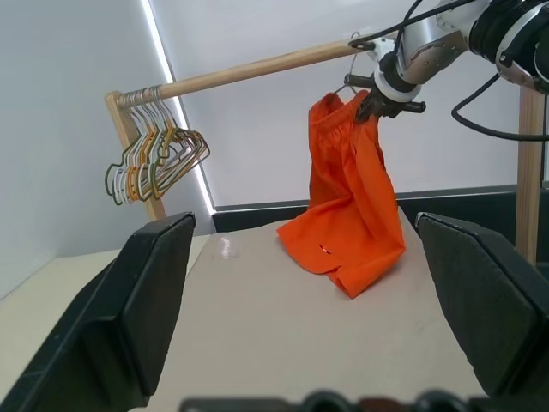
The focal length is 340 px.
How far off is pixel (x=518, y=183) from pixel (x=377, y=316) (centimeters)? No need to be exact.
Answer:
approx. 46 cm
How far off is pixel (x=318, y=382) from pixel (x=337, y=257) (centimeters)? No need to be exact.
Answer:
approx. 23 cm
How far off is pixel (x=510, y=348) from pixel (x=430, y=334) (centimeters)? No need to be exact.
Answer:
approx. 32 cm
which of pixel (x=510, y=348) and pixel (x=334, y=340) does the camera see from farther away
Answer:
pixel (x=334, y=340)
how far away is pixel (x=377, y=316) from the camera in this shot
I need it in centimeters. No need to be exact.
Answer:
approx. 39 cm
Say the depth of pixel (x=430, y=334). I need it in centimeters. No need to be exact.
Answer:
approx. 35 cm
What's the depth to pixel (x=337, y=257) (centimeters)? No need to be exact.
Answer:
approx. 53 cm
